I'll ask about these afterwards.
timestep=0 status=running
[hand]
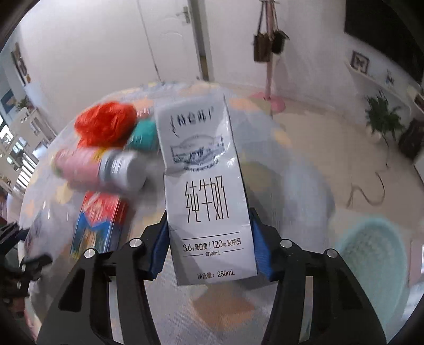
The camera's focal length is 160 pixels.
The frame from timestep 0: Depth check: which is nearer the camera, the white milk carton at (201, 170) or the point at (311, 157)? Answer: The white milk carton at (201, 170).
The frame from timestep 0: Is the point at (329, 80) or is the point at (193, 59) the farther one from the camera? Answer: The point at (193, 59).
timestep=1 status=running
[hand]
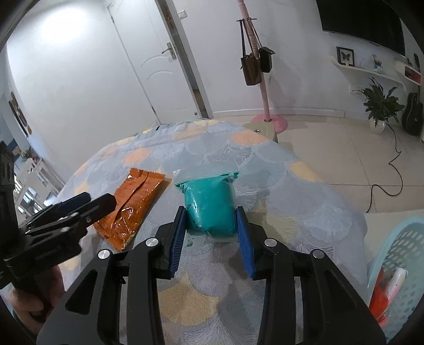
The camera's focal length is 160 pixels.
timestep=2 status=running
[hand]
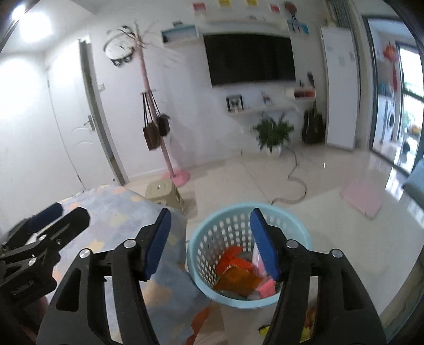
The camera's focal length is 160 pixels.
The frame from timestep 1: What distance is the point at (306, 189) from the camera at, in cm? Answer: Approximately 14.1 centimeters.
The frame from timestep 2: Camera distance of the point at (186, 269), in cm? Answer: Approximately 28.9 centimeters.
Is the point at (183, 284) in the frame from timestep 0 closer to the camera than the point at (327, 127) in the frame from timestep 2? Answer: Yep.
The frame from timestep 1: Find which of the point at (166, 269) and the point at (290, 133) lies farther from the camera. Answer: The point at (290, 133).
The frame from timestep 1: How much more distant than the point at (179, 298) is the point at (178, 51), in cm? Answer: Approximately 116.3 centimeters.
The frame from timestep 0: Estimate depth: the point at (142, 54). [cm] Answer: Approximately 150.5 centimeters.
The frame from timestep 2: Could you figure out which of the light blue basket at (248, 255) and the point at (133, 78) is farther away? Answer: The point at (133, 78).
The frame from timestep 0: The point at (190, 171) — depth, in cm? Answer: Approximately 10.6 centimeters.
